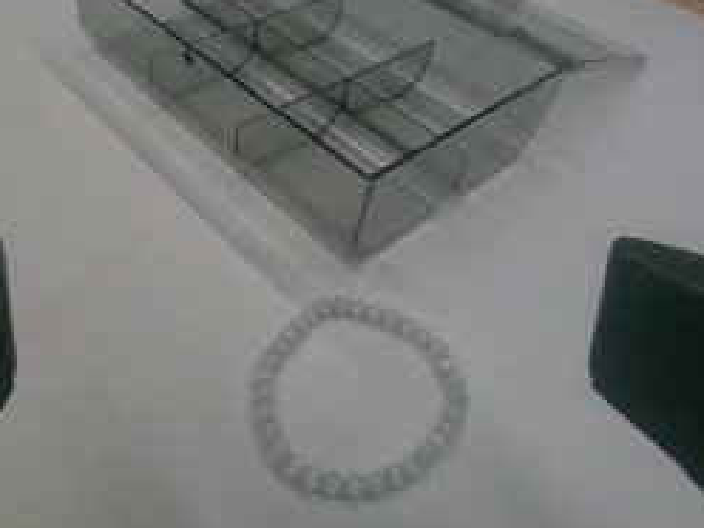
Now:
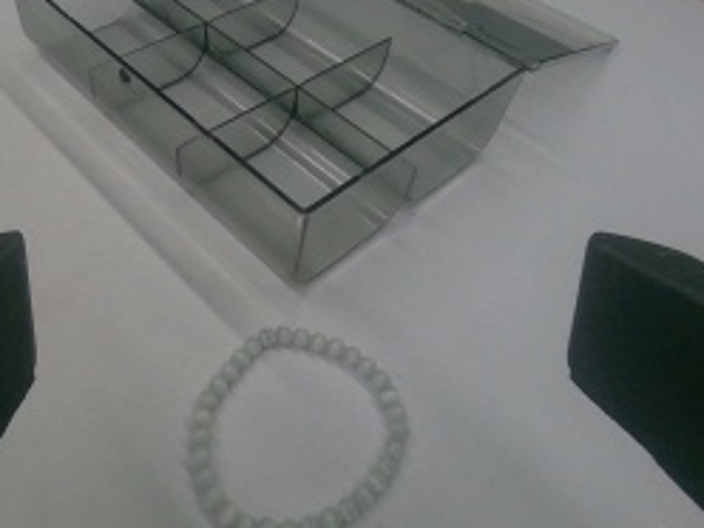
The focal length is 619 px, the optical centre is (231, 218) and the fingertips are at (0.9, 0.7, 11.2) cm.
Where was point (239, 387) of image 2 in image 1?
[299, 351]
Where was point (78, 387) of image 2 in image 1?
[138, 348]
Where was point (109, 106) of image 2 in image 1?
[165, 93]
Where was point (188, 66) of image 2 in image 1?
[238, 62]
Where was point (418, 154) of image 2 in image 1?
[466, 142]
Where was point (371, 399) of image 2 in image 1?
[428, 367]
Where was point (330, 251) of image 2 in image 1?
[383, 230]
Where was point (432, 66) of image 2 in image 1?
[474, 68]
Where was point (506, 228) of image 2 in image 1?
[549, 220]
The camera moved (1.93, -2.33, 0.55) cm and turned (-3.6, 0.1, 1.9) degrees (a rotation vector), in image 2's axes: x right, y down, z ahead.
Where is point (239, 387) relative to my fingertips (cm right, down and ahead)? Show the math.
Match in image 1: (299, 351)
Lens distortion: small
Corrected for the turn = (299, 351) rotated by (3.6, -0.1, -1.9) degrees = (301, 309)
Parallax in y = 309 - 387 = -78 px
Pixels from centre = 309 - 218 = 91 px
Depth = (focal length × move down - pixels from centre × move ahead) / parallax = (619 × (-2.33) - 91 × 0.55) / (-78) = (-1442.27 - 50.05) / (-78) = -1492.32 / (-78) = 19.1 cm
Right of the camera = (x - centre x) × depth / focal length = (239 - 231) × 19.1 / 619 = 0.2 cm
Down from the camera = (y - centre y) × depth / focal length = (387 - 218) × 19.1 / 619 = 5.2 cm
From the fingertips = (right, down, depth) - fingertips = (0.2, 5.2, 19.1) - (0.9, 0.7, 11.2) = (-0.7, 4.5, 7.9) cm
Between the fingers? no
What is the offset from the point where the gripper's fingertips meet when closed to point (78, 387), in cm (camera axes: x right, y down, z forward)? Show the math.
Match in image 1: (138, 348)
Lens distortion: small
Corrected for the turn = (138, 348) rotated by (3.6, -0.1, -1.9) degrees = (142, 311)
Parallax in y = 311 - 387 = -76 px
Pixels from centre = 311 - 218 = 93 px
Depth = (focal length × move down - pixels from centre × move ahead) / parallax = (619 × (-2.33) - 93 × 0.55) / (-76) = (-1442.27 - 51.15) / (-76) = -1493.42 / (-76) = 19.7 cm
Right of the camera = (x - centre x) × depth / focal length = (78 - 231) × 19.7 / 619 = -4.9 cm
Down from the camera = (y - centre y) × depth / focal length = (387 - 218) × 19.7 / 619 = 5.4 cm
From the fingertips = (right, down, depth) - fingertips = (-4.9, 5.4, 19.7) - (0.9, 0.7, 11.2) = (-5.8, 4.7, 8.5) cm
Between the fingers? no
